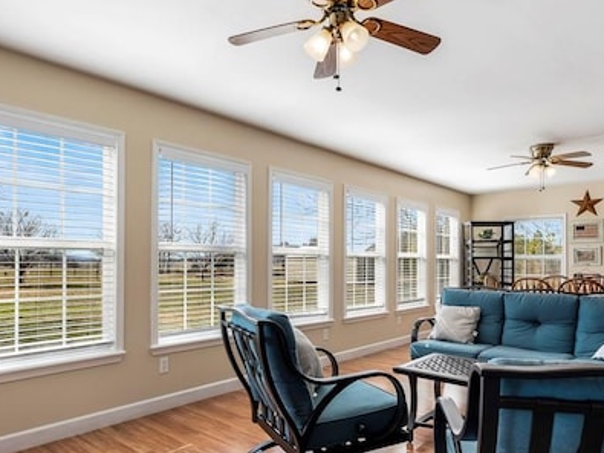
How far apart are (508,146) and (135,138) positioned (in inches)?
163

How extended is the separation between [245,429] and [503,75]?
3.25 m

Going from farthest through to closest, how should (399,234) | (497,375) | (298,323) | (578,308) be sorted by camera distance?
(399,234), (298,323), (578,308), (497,375)

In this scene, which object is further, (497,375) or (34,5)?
(34,5)

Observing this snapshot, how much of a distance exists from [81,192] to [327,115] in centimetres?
225

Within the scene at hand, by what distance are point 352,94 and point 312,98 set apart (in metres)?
0.34

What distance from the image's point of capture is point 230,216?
14.3ft

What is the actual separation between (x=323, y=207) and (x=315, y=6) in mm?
3120

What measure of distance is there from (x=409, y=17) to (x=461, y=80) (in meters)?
1.05

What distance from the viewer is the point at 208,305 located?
13.5 ft

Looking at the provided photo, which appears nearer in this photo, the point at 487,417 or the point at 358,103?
the point at 487,417

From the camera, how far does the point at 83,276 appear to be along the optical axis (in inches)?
129

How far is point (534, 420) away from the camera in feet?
3.99

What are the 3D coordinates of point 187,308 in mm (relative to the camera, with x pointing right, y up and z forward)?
(-1025, -736, 3942)

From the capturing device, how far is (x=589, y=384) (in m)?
1.20

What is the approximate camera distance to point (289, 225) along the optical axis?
4983 millimetres

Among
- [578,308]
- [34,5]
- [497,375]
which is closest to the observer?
[497,375]

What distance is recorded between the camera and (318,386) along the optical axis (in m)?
2.20

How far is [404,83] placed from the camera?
3.58m

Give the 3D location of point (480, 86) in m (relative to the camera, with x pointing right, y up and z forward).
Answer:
(1.40, 1.08, 3.64)

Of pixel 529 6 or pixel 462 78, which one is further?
pixel 462 78

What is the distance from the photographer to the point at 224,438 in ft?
10.1

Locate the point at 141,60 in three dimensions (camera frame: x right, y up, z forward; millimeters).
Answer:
(-1101, 1124, 3169)
